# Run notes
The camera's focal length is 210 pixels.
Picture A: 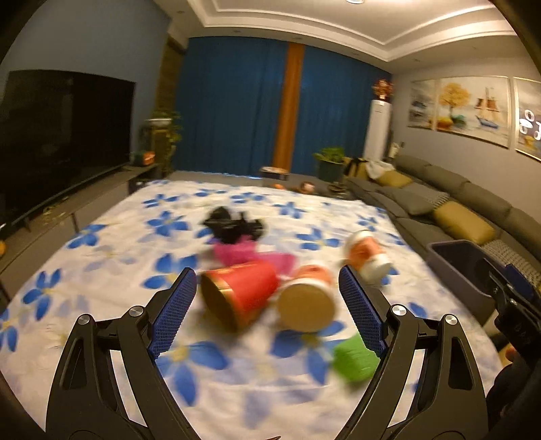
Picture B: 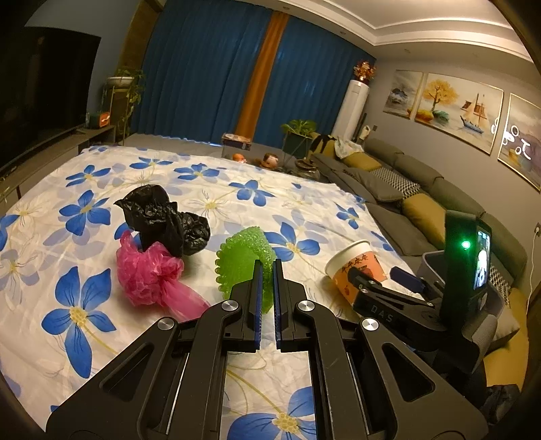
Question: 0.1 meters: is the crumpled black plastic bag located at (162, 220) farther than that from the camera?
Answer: Yes.

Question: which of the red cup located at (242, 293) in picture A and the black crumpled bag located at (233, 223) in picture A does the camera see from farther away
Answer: The black crumpled bag.

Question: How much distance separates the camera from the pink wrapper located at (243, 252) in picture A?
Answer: 0.3 meters.

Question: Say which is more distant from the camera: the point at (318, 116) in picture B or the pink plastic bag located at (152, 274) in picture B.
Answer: The point at (318, 116) in picture B.

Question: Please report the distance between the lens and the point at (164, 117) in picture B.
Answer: 2.5 meters.

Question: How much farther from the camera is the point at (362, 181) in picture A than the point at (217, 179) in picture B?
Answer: 2.0 meters.

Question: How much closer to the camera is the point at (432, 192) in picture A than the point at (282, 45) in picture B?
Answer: 0.7 meters.

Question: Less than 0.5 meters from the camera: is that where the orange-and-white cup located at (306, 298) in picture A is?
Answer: Yes.

